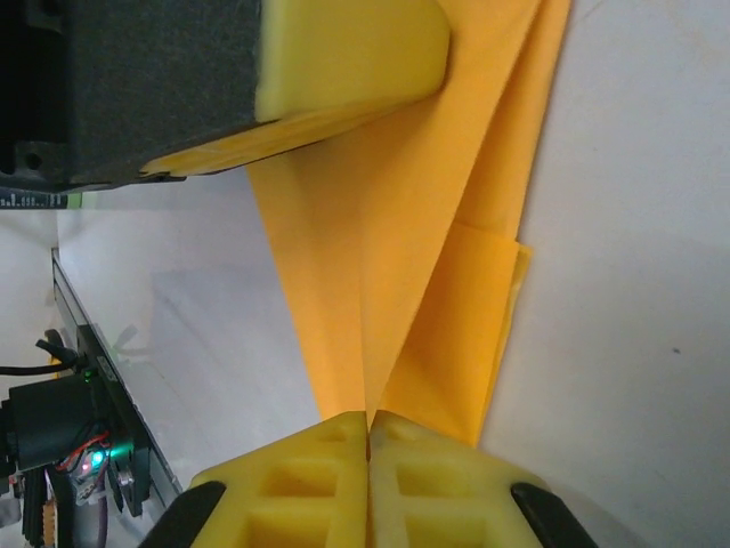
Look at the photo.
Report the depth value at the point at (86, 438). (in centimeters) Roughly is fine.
34 cm
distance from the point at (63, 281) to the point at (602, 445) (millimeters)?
614 mm
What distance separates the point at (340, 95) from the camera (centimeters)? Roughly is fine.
7 cm
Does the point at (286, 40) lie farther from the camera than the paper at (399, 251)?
no
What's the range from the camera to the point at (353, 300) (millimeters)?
117 mm
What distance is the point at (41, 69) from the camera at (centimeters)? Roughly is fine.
8 cm
